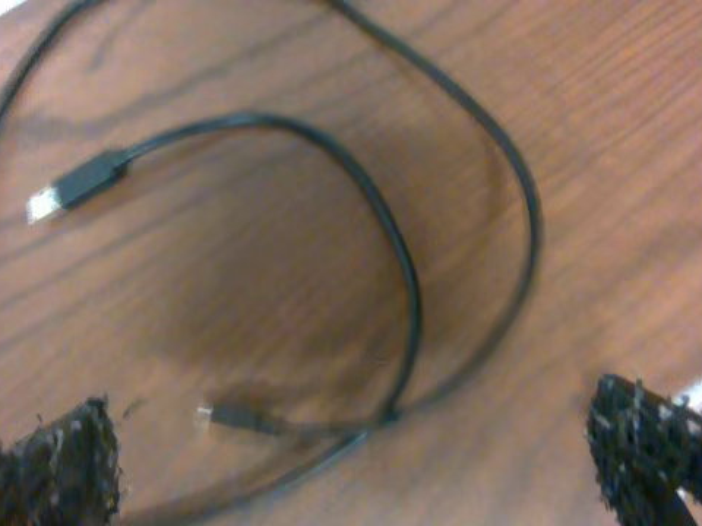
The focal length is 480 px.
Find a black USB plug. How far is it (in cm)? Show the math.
Pixel: (91, 177)
Endpoints: (28, 215), (127, 156)
Size in the image = √((127 - 28)² + (215 - 156)²) = 115 px
Real size ≈ 4.9 cm
Depth = focal length × real size / size in the image = 480 × 4.9 / 115 = 20.5 cm
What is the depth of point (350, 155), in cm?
20.2
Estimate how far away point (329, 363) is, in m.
0.177
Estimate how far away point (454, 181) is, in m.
0.196
